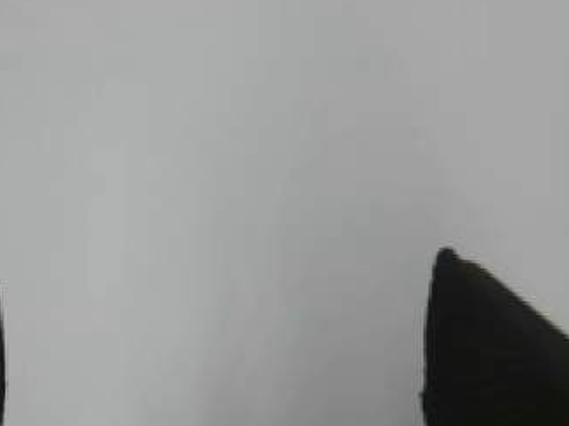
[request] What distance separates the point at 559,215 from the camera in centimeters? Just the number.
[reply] 37.9
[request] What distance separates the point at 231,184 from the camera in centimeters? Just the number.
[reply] 38.5
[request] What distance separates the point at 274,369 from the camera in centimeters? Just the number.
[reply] 34.3
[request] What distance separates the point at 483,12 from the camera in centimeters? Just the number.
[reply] 43.8
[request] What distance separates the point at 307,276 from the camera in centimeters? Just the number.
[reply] 36.3
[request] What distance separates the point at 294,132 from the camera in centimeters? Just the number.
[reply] 40.0
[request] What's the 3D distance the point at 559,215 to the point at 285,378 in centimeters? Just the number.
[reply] 13.9
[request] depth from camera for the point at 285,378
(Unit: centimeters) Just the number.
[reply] 34.1
